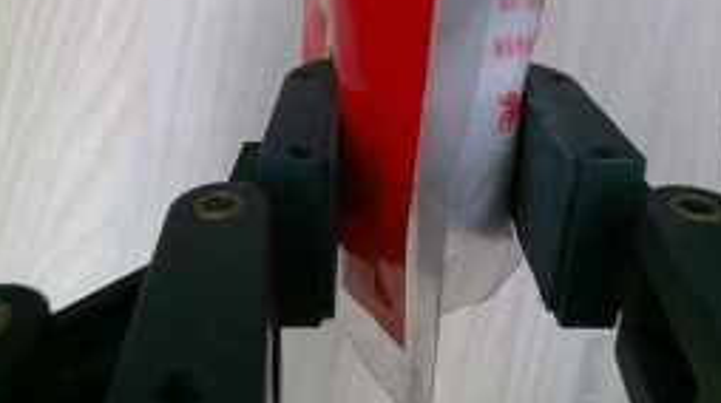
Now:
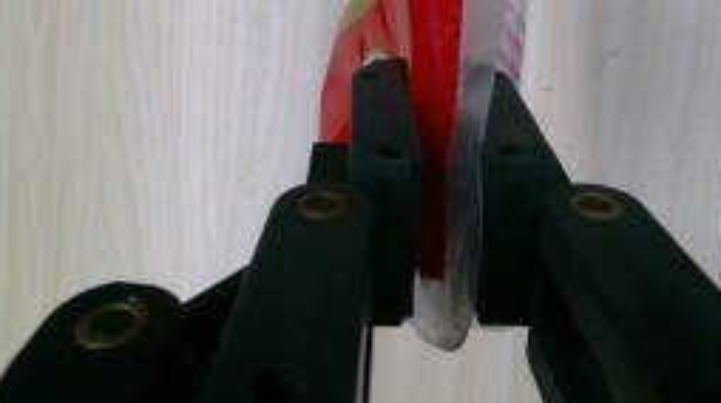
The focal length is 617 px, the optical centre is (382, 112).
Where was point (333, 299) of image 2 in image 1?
on the gripper
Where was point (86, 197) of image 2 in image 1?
out of view
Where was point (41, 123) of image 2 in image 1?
out of view
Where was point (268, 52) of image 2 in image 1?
out of view
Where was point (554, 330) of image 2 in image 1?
on the gripper
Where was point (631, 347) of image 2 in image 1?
on the gripper
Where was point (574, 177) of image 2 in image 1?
hidden
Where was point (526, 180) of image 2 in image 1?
on the gripper
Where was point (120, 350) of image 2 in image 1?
on the gripper
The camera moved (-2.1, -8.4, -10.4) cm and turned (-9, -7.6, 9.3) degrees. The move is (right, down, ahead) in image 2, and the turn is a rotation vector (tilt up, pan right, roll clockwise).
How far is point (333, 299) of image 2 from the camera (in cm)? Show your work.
In image 1: it moves with the camera, so can't triangulate
Depth ≈ 6.1 cm
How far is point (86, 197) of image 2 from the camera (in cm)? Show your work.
In image 1: out of view, so can't triangulate
Depth ≈ 39.9 cm
